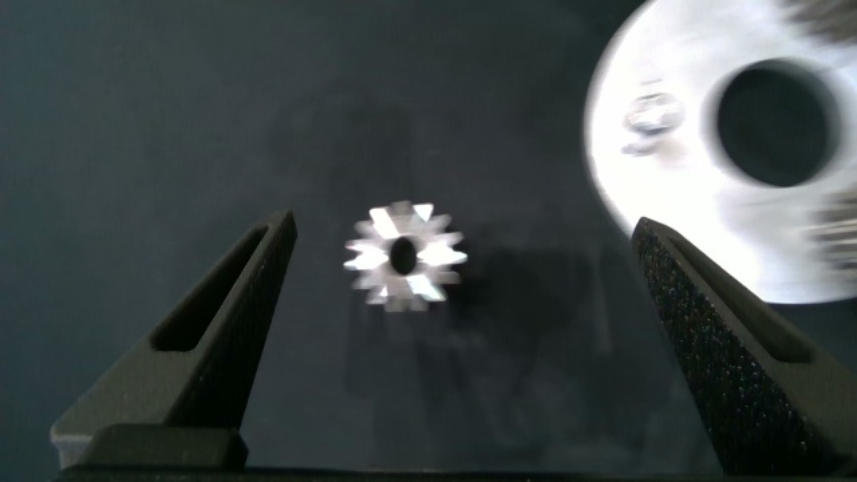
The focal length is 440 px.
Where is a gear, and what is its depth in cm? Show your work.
Position in the image: (406, 253)
Edges: (353, 258), (463, 253)
Span in pixels = sqrt((463 - 353)**2 + (258 - 253)**2) = 110 px
Real span ~ 4.2 cm
Depth = focal length * real span / span in pixels = 440 * 4.2 / 110 = 16.8 cm
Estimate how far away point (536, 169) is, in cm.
18.5
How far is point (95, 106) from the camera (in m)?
0.215
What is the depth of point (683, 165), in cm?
17.0
